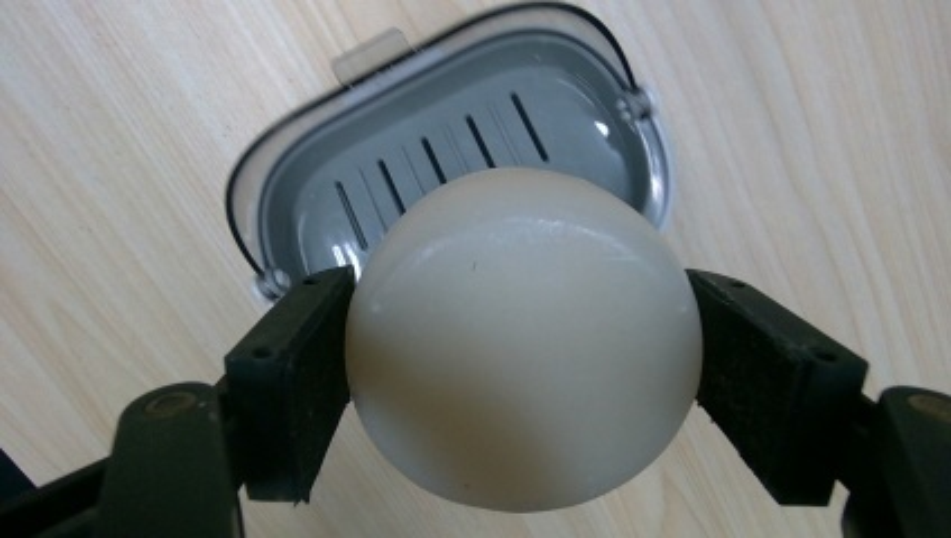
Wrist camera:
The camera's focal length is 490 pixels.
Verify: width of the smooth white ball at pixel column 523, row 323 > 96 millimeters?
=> No.
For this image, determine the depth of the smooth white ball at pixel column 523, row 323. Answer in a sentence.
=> The range from the camera to the smooth white ball at pixel column 523, row 323 is 74 millimeters.
